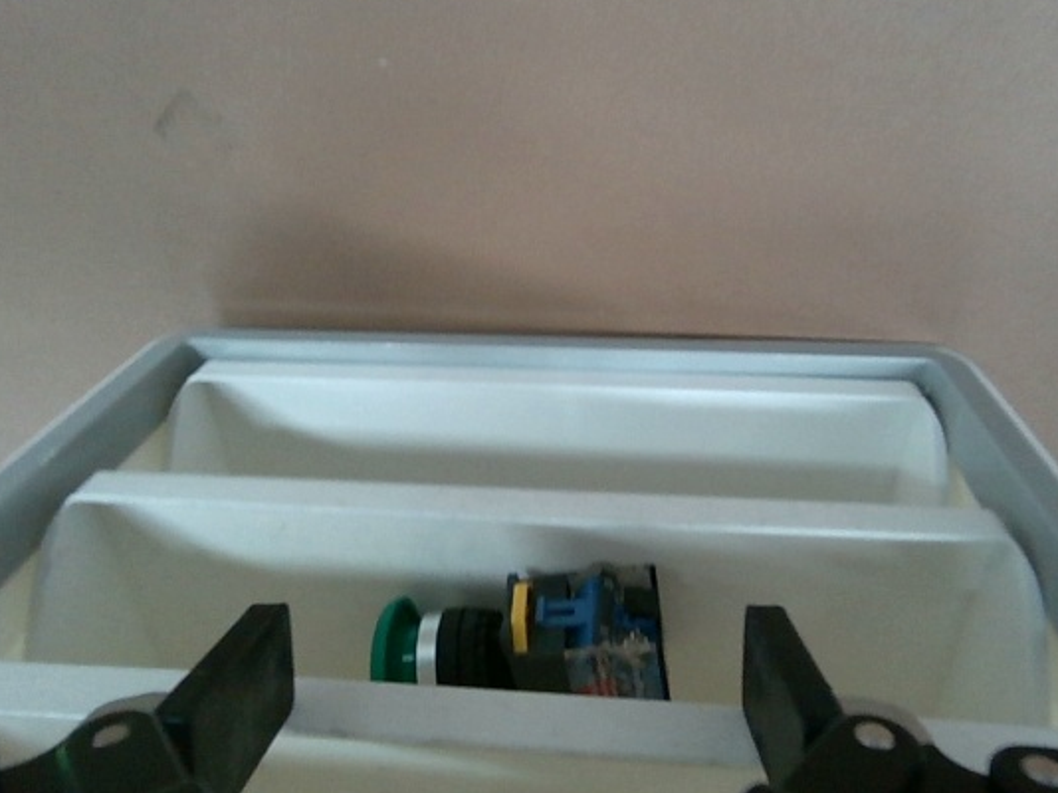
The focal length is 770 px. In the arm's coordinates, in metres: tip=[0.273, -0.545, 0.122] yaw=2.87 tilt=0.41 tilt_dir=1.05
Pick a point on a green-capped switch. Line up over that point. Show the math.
Green-capped switch: pixel (520, 641)
Spot straight below the gripper: (518, 649)
Gap right in the image ≈ -0.004 m
Gap up in the image ≈ -0.021 m
Image right, in the arm's axes = (cos(yaw), sin(yaw)) = (cos(2.87), sin(2.87)) = (-0.963, 0.268)
Image up, in the arm's axes = (-sin(yaw), cos(yaw)) = (-0.268, -0.963)
Move = gap right × image right + gap up × image up = -0.004 × (-0.963, 0.268) + (-0.021) × (-0.268, -0.963) = (0.009, 0.019) m
New position = tip + move = (0.273, -0.545) + (0.009, 0.019) = (0.282, -0.526) m
Length of the move = √(0.009² + 0.019²) = 0.021 m
Already lined up (within 0.02 m)? 0.021 ≥ 0.02, so no
